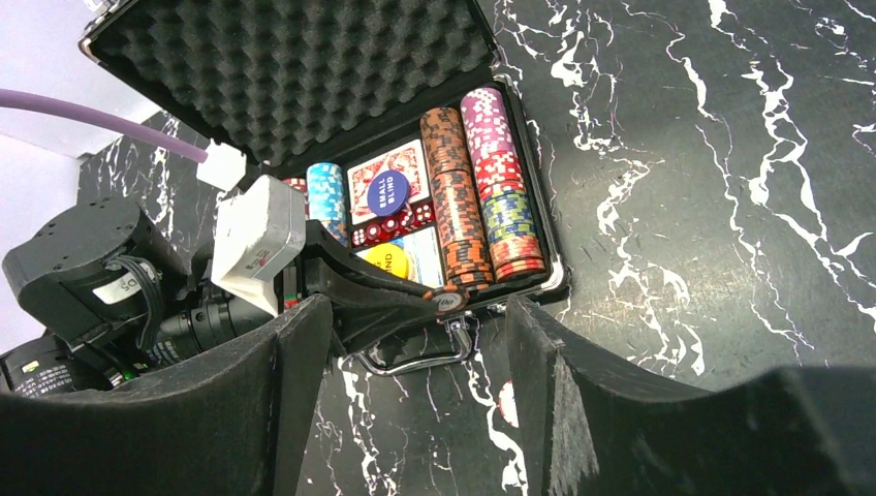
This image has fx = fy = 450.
1. Robot self-check: advance 200 mm in gripper direction; still short of the poker chip at [451, 295]?
nope
2. Check: the poker chip at [451, 295] lies to the left of the end effector?
nope
